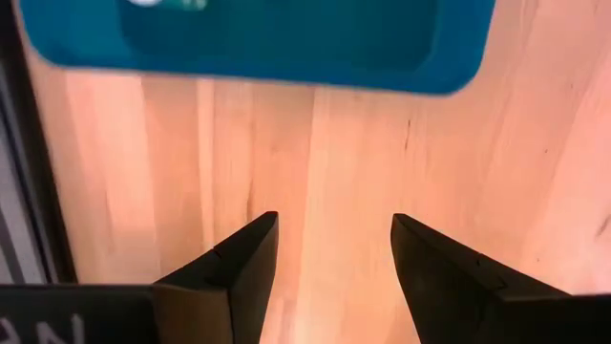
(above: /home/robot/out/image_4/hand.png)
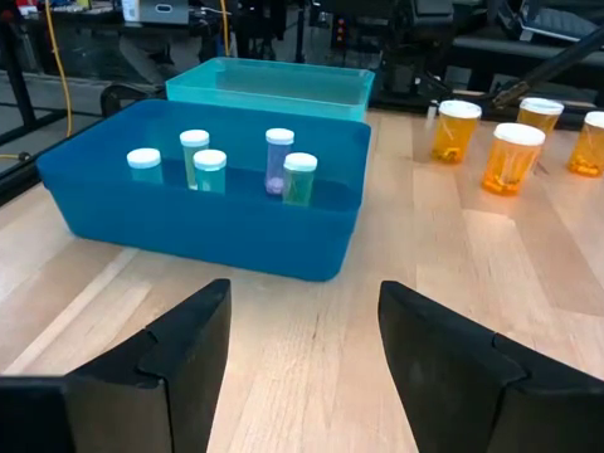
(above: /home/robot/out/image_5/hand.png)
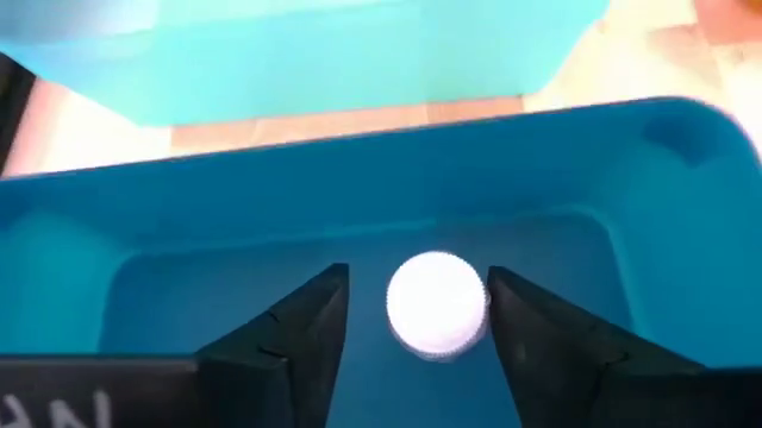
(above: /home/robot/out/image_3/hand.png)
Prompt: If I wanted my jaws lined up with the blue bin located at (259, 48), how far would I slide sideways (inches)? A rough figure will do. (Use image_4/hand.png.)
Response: The side-to-side move that centers the gripper on the blue bin located at (259, 48) is 2in to the left.

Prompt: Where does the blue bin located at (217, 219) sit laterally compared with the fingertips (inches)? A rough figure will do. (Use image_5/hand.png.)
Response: Measured sideways from the fingers, the position of the blue bin located at (217, 219) is 2in to the left.

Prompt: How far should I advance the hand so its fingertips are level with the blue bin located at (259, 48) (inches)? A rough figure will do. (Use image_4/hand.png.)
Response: Only counting the approach direction, the blue bin located at (259, 48) is forward of the fingertip plane by 6in.

